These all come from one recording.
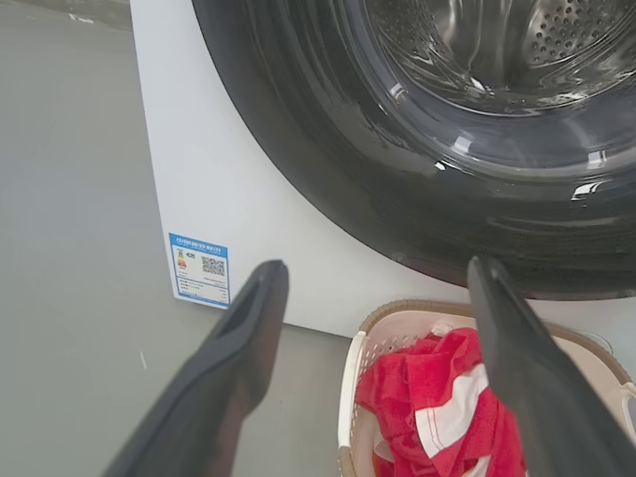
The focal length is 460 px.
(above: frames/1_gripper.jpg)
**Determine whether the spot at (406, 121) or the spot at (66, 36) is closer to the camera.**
spot at (406, 121)

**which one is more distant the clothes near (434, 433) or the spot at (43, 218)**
spot at (43, 218)

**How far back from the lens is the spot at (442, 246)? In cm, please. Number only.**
39.5

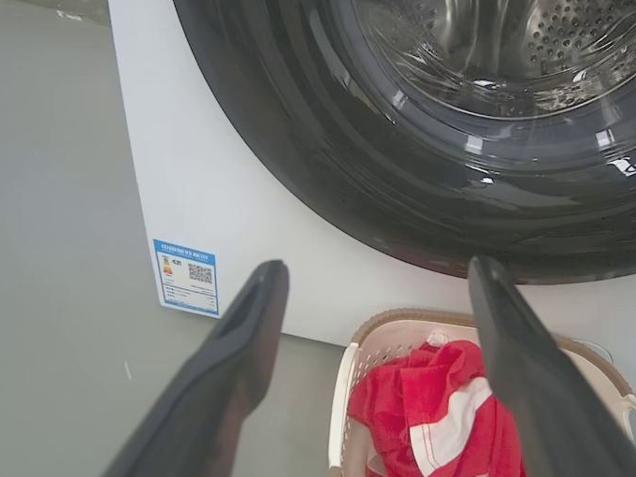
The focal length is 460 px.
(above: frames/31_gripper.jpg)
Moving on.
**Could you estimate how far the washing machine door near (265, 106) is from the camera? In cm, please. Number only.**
32.7

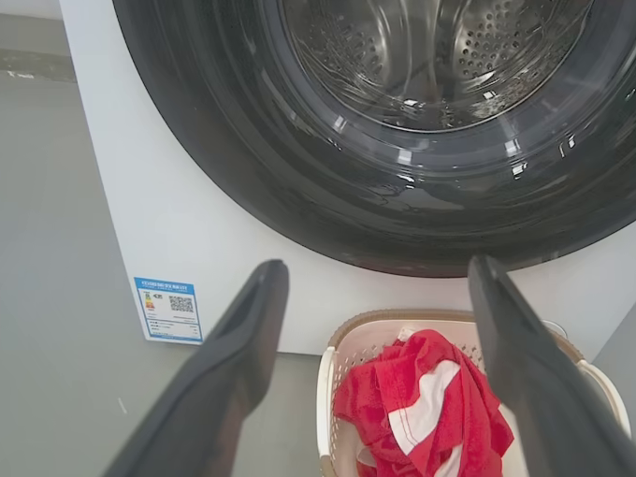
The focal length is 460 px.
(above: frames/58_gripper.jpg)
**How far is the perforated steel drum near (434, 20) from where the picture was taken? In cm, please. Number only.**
36.0

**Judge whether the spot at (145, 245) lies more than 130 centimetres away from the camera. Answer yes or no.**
no

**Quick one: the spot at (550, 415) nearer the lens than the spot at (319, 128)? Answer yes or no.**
yes

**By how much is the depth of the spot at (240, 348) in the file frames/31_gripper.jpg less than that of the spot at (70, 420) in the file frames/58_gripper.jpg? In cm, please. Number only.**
48.2

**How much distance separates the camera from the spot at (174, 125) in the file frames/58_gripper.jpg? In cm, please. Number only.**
37.7

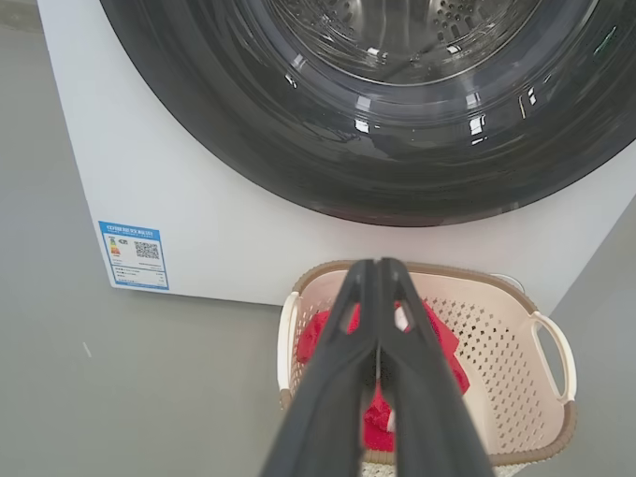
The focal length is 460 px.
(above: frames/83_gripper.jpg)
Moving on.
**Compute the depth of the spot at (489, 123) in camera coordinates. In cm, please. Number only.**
39.5

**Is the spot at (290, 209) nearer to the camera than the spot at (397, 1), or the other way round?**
spot at (397, 1)

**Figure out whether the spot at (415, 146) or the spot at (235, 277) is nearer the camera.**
spot at (415, 146)

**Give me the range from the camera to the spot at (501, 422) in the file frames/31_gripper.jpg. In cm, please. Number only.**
36.0

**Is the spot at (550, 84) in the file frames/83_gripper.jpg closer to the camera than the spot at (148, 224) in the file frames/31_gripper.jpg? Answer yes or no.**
yes

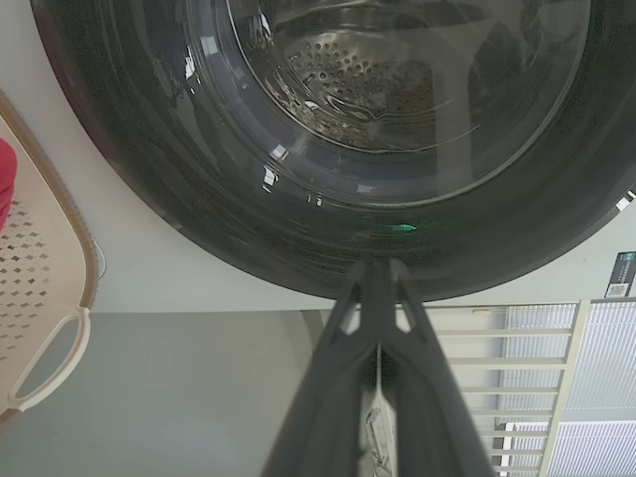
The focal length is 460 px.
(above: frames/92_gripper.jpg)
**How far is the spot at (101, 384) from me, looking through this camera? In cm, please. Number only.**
70.8

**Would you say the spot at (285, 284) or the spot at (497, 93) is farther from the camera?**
spot at (285, 284)

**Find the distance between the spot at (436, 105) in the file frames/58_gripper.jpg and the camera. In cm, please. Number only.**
40.5

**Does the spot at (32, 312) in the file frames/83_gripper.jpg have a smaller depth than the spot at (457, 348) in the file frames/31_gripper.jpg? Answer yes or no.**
no

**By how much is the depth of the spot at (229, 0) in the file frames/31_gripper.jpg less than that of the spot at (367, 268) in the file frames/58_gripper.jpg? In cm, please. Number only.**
16.6

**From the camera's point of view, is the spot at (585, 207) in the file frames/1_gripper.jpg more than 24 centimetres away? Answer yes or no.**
yes

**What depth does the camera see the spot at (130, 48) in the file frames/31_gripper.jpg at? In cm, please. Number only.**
36.0

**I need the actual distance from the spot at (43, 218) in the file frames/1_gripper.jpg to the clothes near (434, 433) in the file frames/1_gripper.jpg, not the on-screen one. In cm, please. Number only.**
61.8

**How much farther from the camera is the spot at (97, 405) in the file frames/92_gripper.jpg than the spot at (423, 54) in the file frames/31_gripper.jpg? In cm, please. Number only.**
36.1

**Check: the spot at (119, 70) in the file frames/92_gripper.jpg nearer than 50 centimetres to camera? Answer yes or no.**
yes

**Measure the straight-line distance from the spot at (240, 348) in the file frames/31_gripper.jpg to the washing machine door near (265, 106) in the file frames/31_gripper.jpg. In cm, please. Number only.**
26.9

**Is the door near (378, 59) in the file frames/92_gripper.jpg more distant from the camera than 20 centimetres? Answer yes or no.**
yes

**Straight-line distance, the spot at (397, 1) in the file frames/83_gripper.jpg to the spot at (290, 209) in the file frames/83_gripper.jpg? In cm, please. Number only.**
23.5

